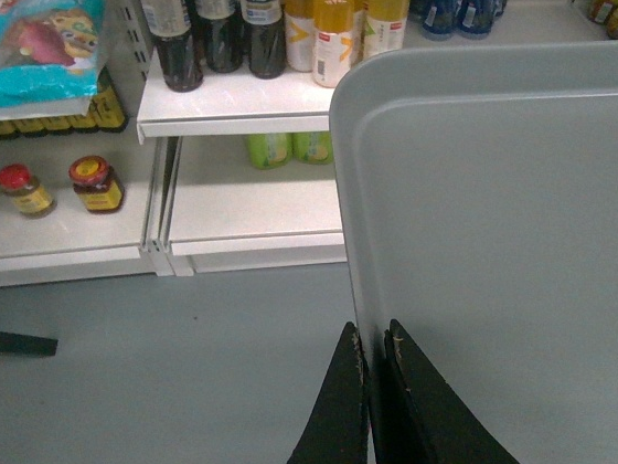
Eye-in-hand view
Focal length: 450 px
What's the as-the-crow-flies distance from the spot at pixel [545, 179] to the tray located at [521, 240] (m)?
0.026

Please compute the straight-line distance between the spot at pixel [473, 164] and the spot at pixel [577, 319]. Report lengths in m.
0.056

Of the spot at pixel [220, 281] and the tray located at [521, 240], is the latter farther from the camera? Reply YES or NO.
NO

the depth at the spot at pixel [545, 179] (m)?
0.133

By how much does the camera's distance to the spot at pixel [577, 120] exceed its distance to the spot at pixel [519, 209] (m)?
0.021

